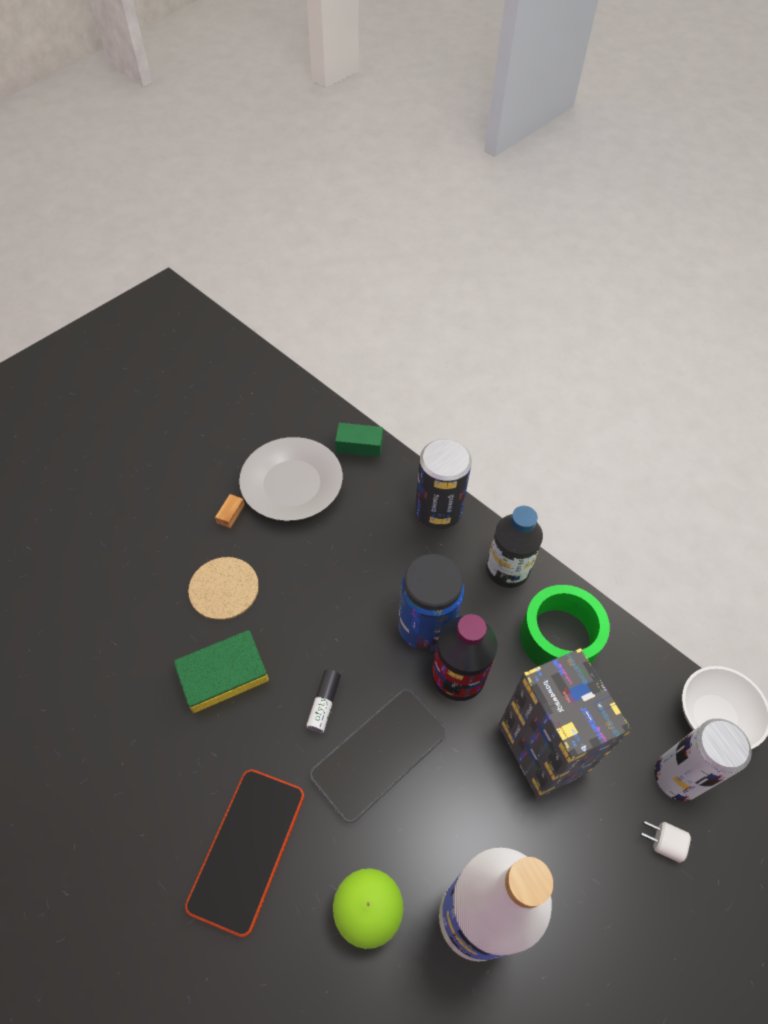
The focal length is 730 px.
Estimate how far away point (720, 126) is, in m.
3.008
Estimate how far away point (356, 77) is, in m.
3.174
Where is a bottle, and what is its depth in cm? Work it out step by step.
Position in the image: (514, 548)
Edge pixels: (493, 539), (537, 553)
Span in the image = sqrt((537 - 493)^2 + (553 - 539)^2) = 46 px
Actual span: about 5.7 cm
Depth = focal length * actual span / span in the image = 730 * 5.7 / 46 = 90.5 cm
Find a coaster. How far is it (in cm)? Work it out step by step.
Position in the image: (223, 588)
Edge pixels: (189, 588), (257, 588)
Span in the image = 257 - 189 = 68 px
Actual span: about 8.8 cm
Depth = focal length * actual span / span in the image = 730 * 8.8 / 68 = 94.5 cm
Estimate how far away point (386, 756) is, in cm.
82.4
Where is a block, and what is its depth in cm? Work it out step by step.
Position in the image: (229, 511)
Edge pixels: (221, 524), (238, 497)
Span in the image = sqrt((238 - 221)^2 + (524 - 497)^2) = 32 px
Actual span: about 4.5 cm
Depth = focal length * actual span / span in the image = 730 * 4.5 / 32 = 102.7 cm
